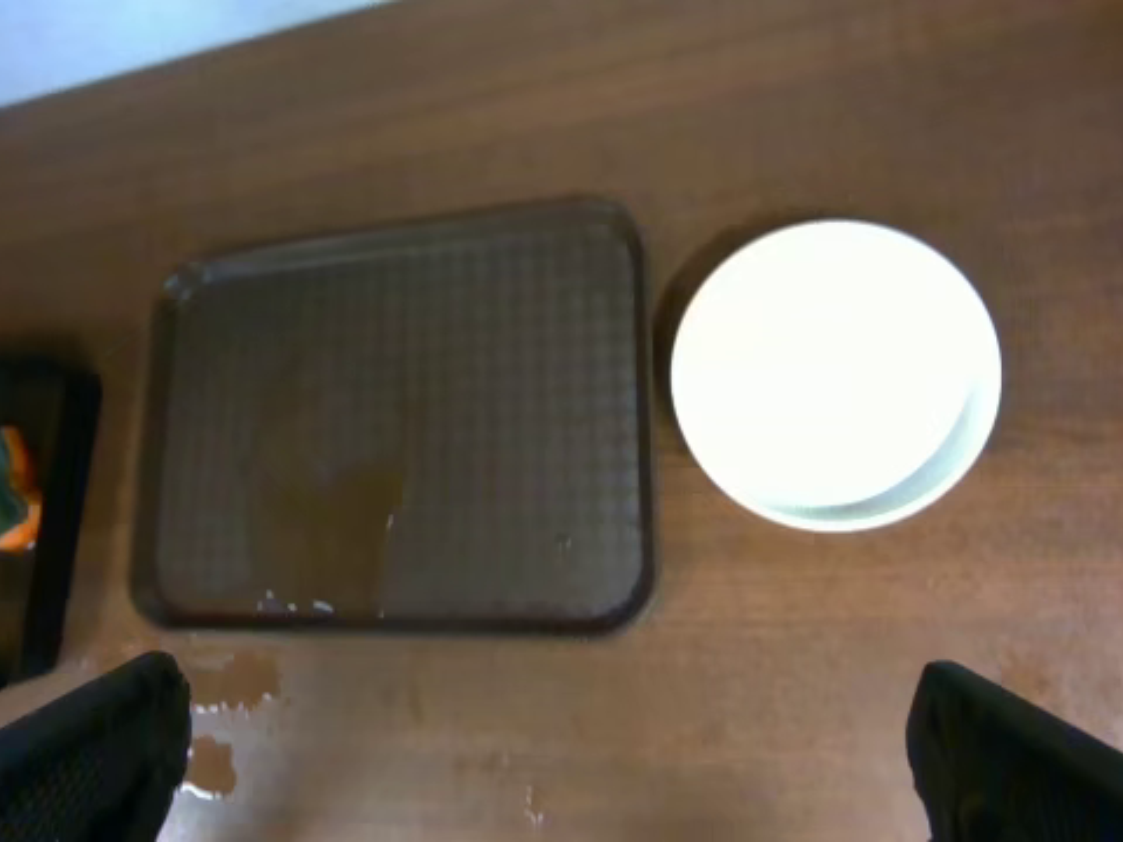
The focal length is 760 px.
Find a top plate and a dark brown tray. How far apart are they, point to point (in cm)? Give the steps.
Top plate: at (834, 370), depth ≈ 47.4 cm
Dark brown tray: at (401, 417), depth ≈ 56.0 cm
Offset across the image ≈ 28.8 cm
Depth offset = 56.0 − 47.4 = 8.6 cm
Straight-line distance = √(offset across the image² + depth offset²) = √(28.8² + 8.6²) = 30.1 cm
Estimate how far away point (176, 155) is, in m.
0.678
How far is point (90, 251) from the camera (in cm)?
68.2
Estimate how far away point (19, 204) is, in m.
0.721
